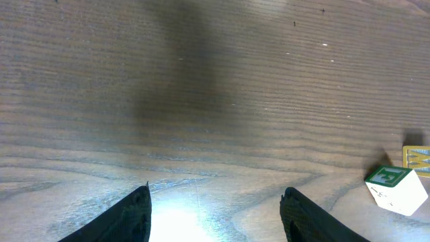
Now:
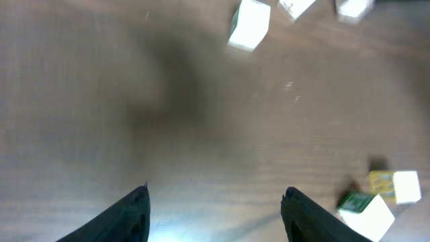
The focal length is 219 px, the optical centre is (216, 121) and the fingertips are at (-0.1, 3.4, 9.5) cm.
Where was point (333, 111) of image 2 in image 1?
[371, 76]
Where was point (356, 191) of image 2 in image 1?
[388, 165]
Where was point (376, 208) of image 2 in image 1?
[409, 183]
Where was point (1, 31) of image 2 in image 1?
out of view
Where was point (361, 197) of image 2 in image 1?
[393, 171]
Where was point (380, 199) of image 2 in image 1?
[415, 174]
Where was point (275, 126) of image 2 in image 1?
[305, 89]
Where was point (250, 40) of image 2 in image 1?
out of view
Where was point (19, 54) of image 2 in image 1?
out of view
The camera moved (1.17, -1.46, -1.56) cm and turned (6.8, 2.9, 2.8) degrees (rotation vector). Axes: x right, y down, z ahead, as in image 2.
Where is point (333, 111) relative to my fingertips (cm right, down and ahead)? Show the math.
Same point in image 1: (371, 76)
Lens distortion: small
Without the rotation = (371, 76) rotated by (-6.8, -2.9, -2.8) degrees = (351, 97)
Shift in x = 351 - 333 = 18 px
Pixels from centre = 351 - 216 = 135 px
Depth = (focal length · move right - pixels from centre · move ahead) / shift = (219 · 1.17 - 135 · (-1.56)) / 18 = (256.23 - (-210.6)) / 18 = 466.83 / 18 = 25.9 cm
Right of the camera = (x - centre x) · depth / focal length = (333 - 216) · 25.9 / 219 = 13.8 cm
Down from the camera = (y - centre y) · depth / focal length = (111 - 121) · 25.9 / 219 = -1.2 cm
From the fingertips = (right, down, depth) - fingertips = (13.8, -1.2, 25.9) - (-0.1, 3.4, 9.5) = (13.9, -4.6, 16.4) cm
Between the fingers? no
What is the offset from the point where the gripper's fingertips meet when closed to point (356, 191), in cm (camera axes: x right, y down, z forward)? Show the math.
Same point in image 1: (388, 165)
Lens distortion: small
Without the rotation = (388, 165) rotated by (-6.8, -2.9, -2.8) degrees = (378, 182)
Shift in x = 378 - 356 = 22 px
Pixels from centre = 378 - 216 = 162 px
Depth = (focal length · move right - pixels from centre · move ahead) / shift = (219 · 1.17 - 162 · (-1.56)) / 22 = (256.23 - (-252.72)) / 22 = 508.95 / 22 = 23.1 cm
Right of the camera = (x - centre x) · depth / focal length = (356 - 216) · 23.1 / 219 = 14.8 cm
Down from the camera = (y - centre y) · depth / focal length = (191 - 121) · 23.1 / 219 = 7.4 cm
From the fingertips = (right, down, depth) - fingertips = (14.8, 7.4, 23.1) - (-0.1, 3.4, 9.5) = (14.9, 4.0, 13.6) cm
Between the fingers? no
